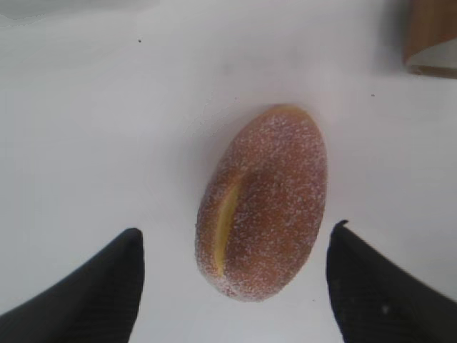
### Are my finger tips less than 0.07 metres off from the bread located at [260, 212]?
Yep

